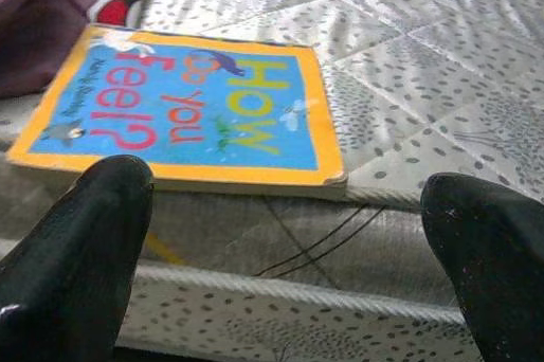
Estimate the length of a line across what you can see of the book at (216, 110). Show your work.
Real span: about 18.7 cm
Opposite edges: (44, 95), (330, 121)
Span in pixels = sqrt((330 - 44)^2 + (121 - 95)^2) = 287 px
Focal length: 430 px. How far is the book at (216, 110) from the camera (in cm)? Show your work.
Distance from the camera = focal length * real span / span in pixels = 430 * 18.7 / 287 = 28.0 cm
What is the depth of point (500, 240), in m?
0.071
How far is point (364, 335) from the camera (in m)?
0.298
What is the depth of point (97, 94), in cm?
28.5
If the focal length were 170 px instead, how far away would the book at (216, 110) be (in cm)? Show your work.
Distance from the camera = focal length * real span / span in pixels = 170 * 18.7 / 287 = 11.1 cm
